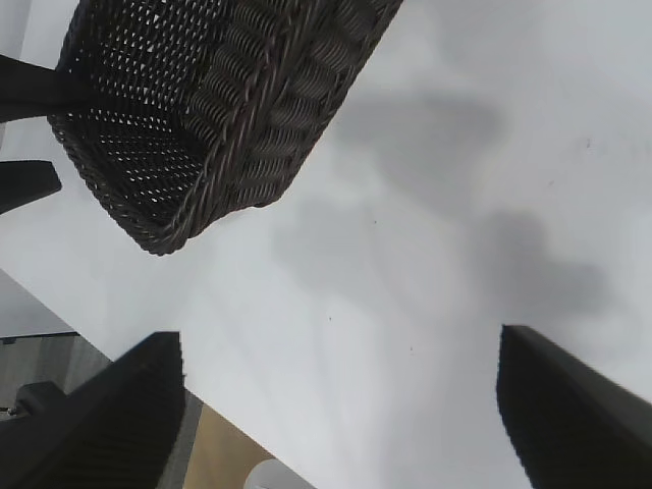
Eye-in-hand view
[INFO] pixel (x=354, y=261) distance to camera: 0.334 metres
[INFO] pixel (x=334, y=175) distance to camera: 0.351 metres
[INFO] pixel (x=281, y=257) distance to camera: 0.367 metres
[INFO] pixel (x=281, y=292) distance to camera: 0.362 metres
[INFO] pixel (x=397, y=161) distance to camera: 0.327 metres
